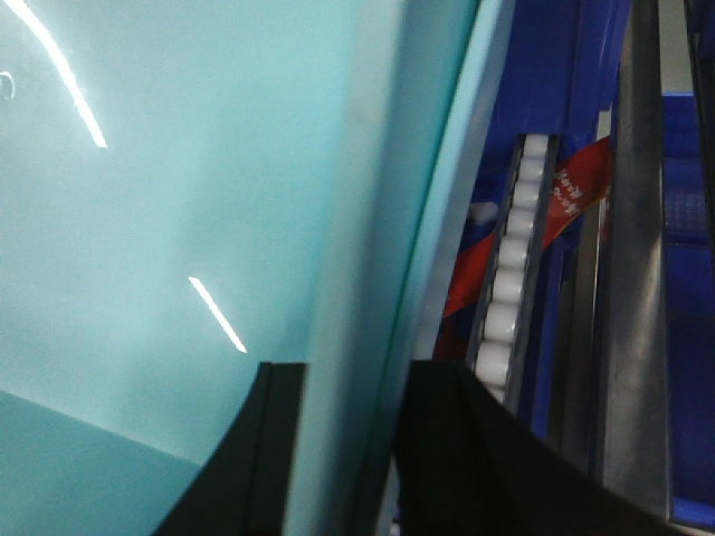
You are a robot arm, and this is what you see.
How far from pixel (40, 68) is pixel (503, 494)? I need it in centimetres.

Looks like 22.2 centimetres.

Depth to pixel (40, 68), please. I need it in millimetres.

Roughly 212 millimetres from the viewpoint.

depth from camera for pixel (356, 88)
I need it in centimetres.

The depth is 7.3 centimetres.

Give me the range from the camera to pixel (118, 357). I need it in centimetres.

21.1 centimetres.

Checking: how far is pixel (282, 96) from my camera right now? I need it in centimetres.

18.5 centimetres from the camera.

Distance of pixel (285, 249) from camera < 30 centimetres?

yes

